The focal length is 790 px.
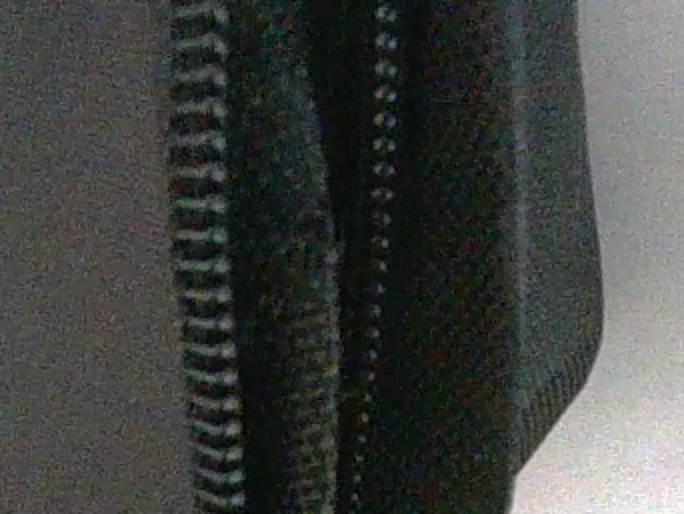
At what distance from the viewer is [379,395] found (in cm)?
6.4

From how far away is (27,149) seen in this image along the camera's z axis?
0.516ft

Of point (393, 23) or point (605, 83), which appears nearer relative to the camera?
point (393, 23)

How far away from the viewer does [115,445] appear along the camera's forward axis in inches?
6.31

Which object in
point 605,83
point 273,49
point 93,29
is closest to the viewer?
point 273,49

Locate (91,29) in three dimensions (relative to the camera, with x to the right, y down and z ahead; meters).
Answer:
(-0.045, -0.041, 0.143)

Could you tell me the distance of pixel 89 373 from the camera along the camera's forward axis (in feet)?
0.528

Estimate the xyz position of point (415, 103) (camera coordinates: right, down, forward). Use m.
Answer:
(0.005, -0.012, 0.061)

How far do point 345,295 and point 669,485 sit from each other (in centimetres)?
7.9

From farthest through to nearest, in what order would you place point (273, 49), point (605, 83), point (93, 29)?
point (93, 29) → point (605, 83) → point (273, 49)

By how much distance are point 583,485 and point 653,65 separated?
64 millimetres

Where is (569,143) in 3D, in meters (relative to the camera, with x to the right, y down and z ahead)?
(0.030, -0.015, 0.109)

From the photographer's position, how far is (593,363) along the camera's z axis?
116 mm

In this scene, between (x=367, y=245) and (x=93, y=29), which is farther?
(x=93, y=29)

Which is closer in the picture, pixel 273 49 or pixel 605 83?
pixel 273 49

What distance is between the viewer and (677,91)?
4.08 inches

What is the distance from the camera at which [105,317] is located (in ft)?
0.512

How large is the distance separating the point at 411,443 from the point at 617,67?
6.6cm

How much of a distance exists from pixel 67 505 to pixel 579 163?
0.132 meters

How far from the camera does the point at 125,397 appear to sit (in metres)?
0.157

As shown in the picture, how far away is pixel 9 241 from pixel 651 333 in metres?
0.127

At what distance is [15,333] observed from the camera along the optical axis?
6.73 inches

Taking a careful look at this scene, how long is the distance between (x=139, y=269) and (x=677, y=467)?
9.9 centimetres
